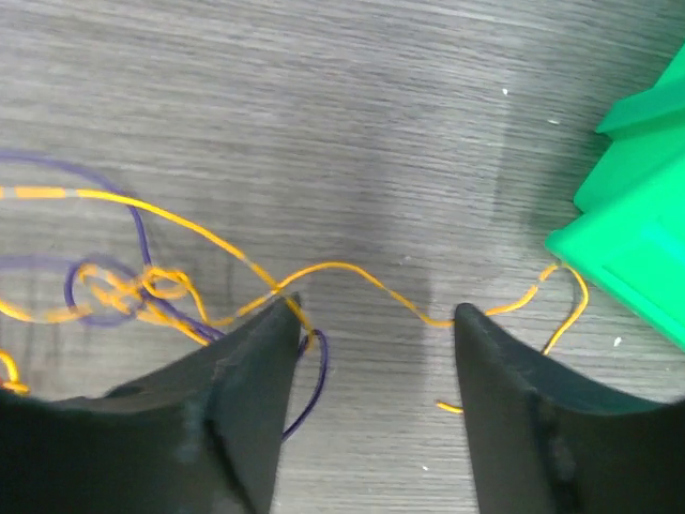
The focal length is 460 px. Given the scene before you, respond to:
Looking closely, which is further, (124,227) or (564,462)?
(124,227)

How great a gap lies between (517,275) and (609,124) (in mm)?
64

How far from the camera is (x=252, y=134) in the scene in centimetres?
16.3

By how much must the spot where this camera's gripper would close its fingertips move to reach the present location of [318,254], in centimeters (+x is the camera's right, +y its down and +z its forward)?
(-1.9, -1.8, 1.9)

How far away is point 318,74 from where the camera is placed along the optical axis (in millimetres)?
162

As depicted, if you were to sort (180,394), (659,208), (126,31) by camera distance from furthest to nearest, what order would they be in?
1. (126,31)
2. (659,208)
3. (180,394)

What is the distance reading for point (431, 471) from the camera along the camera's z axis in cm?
17.8

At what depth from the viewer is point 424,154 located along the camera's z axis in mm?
166

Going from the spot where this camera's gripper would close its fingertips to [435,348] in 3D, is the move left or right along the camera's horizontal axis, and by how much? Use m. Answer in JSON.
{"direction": "right", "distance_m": 0.024}

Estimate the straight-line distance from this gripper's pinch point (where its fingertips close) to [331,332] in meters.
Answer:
0.03

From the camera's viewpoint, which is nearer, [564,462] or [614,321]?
[564,462]

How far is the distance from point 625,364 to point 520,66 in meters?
0.12

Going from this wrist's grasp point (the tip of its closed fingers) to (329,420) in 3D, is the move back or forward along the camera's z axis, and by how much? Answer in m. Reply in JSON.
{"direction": "forward", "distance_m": 0.025}

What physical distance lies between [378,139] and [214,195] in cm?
6.0

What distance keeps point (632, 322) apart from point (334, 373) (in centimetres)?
12.1

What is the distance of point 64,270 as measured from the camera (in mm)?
164

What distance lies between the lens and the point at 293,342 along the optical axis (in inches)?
5.10

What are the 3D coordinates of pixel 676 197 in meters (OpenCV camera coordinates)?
(0.087, -0.016, 0.112)

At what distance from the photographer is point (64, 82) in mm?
159

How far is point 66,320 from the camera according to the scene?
166 mm

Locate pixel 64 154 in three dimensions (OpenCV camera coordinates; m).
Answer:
(-0.091, -0.034, 0.161)

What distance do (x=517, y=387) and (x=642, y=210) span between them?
0.08m

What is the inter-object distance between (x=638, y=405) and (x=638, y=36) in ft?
0.53

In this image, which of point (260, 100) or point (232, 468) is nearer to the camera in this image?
point (232, 468)

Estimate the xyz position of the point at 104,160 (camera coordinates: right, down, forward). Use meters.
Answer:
(-0.079, -0.032, 0.161)

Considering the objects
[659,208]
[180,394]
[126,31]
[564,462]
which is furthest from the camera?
[126,31]

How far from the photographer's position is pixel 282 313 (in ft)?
0.42
